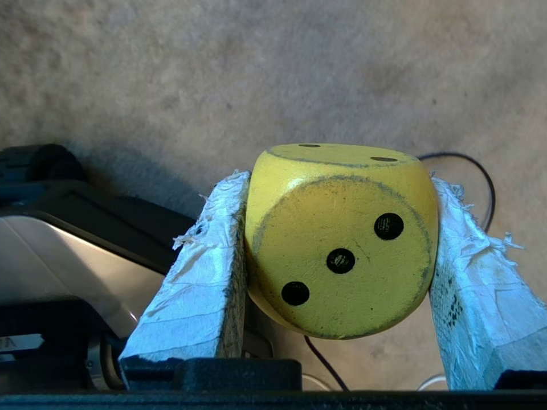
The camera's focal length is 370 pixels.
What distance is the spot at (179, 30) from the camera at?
485mm

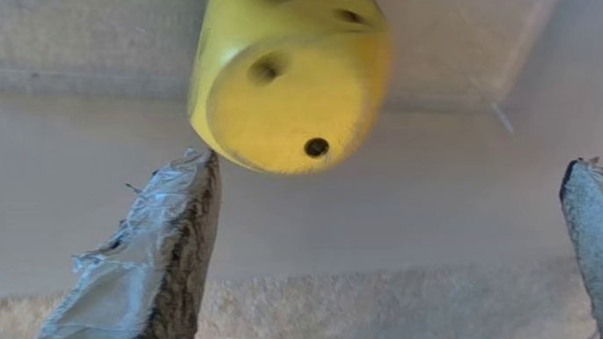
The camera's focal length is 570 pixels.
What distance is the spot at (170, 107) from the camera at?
212mm

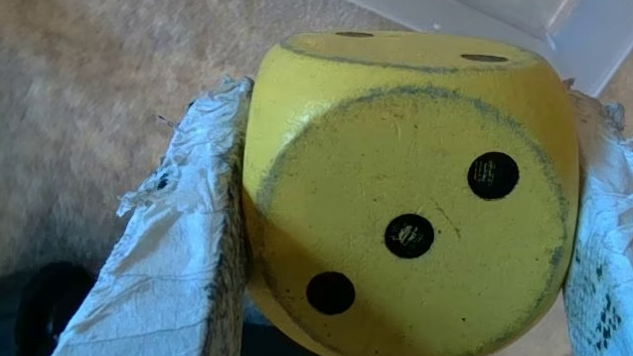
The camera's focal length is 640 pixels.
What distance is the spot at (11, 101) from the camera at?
495mm

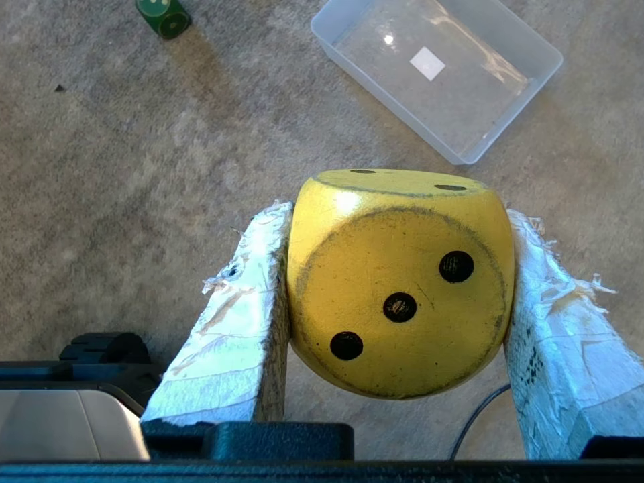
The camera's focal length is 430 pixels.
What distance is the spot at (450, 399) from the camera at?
575mm

